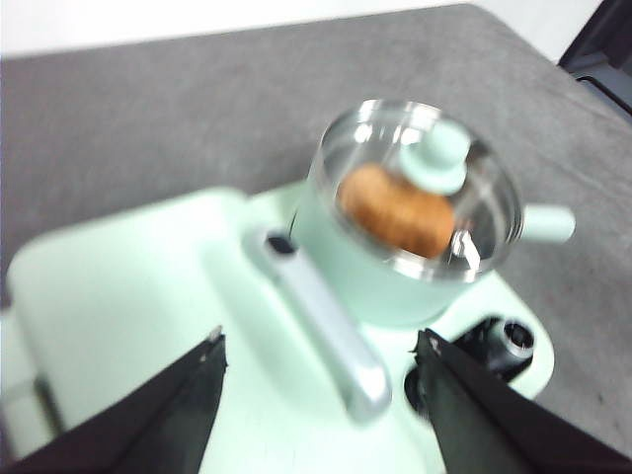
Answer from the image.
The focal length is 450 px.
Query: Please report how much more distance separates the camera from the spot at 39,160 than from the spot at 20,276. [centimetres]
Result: 15.1 cm.
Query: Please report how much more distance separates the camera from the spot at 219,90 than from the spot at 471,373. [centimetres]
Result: 45.1 cm.
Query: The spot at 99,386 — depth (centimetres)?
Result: 24.4 cm.
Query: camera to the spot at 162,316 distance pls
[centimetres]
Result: 27.6 cm.
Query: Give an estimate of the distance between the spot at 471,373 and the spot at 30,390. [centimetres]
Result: 25.0 cm.
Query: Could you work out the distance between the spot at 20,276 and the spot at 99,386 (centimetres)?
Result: 8.6 cm.
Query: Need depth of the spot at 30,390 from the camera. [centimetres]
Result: 24.6 cm.
